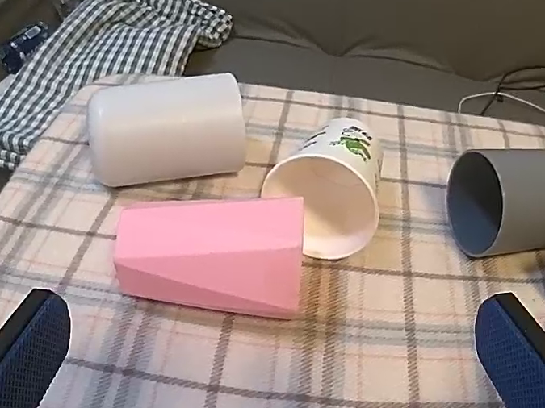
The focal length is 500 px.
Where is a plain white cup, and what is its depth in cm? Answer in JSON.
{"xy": [169, 129], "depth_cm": 30.8}
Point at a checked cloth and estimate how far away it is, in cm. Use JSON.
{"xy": [96, 55], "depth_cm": 79.2}
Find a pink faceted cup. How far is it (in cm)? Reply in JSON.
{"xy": [209, 260], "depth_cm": 23.3}
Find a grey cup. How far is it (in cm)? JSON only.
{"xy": [524, 200], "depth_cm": 27.3}
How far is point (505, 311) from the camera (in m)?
0.10
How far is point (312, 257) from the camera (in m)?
0.30
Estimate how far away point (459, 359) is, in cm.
24.7
